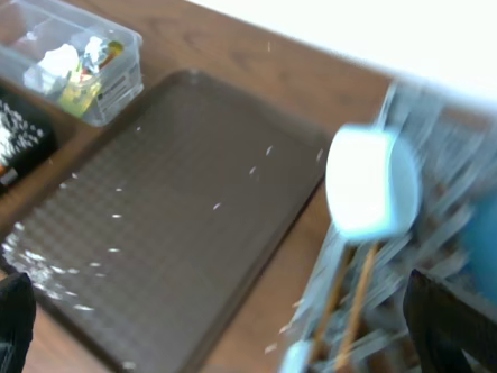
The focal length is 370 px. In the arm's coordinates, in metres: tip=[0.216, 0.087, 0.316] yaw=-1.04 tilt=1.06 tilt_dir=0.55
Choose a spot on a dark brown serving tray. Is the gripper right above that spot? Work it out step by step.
Dark brown serving tray: at (145, 244)
Spot straight below the gripper: below the image
Error right in the image: about -0.103 m
Error up in the image: about 0.160 m
Image right, in the arm's axes = (cos(yaw), sin(yaw)) = (cos(-1.04), sin(-1.04)) = (0.506, -0.862)
Image up, in the arm's axes = (-sin(yaw), cos(yaw)) = (0.862, 0.506)
Move = error right * image right + error up * image up = -0.103 * (0.506, -0.862) + 0.160 * (0.862, 0.506) = (0.086, 0.170) m
Goal = tip + move = (0.216, 0.087) + (0.086, 0.170) = (0.302, 0.257) m
Distance to move = sqrt(0.086^2 + 0.170^2) = 0.191 m
Lined up (within 0.02 m)? 0.191 >= 0.02, so no
